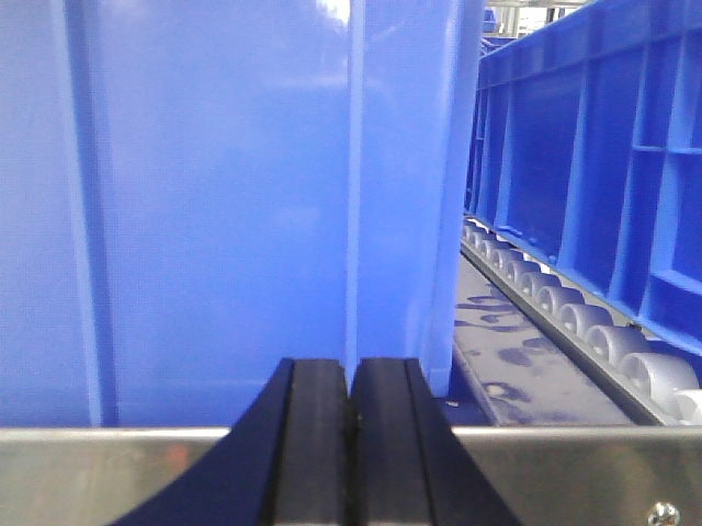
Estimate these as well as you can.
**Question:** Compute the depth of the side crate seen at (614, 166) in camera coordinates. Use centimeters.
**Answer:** From where the picture was taken, the side crate seen at (614, 166) is about 26.8 centimeters away.

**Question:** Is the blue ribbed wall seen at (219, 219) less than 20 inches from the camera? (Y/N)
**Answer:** Y

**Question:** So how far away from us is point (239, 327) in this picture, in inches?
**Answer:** Looking through the camera, point (239, 327) is about 7.7 inches away.

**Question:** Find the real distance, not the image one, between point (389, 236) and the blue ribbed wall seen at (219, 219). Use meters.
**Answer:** Measured point to point, point (389, 236) and the blue ribbed wall seen at (219, 219) are 0.058 meters apart.

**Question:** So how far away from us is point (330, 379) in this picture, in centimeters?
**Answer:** The distance from the camera to point (330, 379) is 9.6 centimeters.

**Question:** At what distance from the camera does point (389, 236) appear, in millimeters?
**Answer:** From where the picture was taken, point (389, 236) is about 188 millimeters away.

